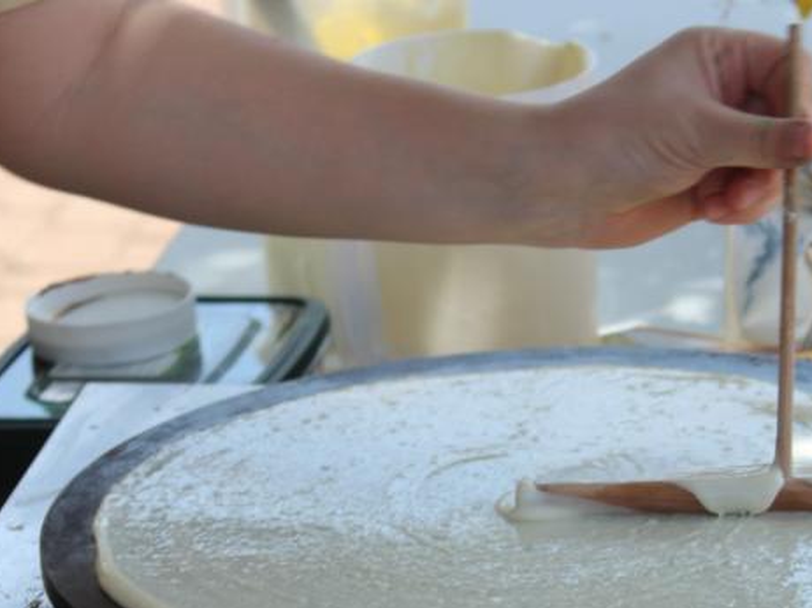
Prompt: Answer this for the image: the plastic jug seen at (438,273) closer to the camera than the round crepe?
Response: nope

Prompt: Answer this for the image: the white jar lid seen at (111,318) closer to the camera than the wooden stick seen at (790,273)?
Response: nope

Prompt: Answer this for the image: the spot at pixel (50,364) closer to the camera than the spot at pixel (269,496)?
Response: nope

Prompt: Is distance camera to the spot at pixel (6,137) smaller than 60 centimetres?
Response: nope

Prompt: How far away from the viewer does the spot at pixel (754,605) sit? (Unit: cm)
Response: about 100.2 centimetres

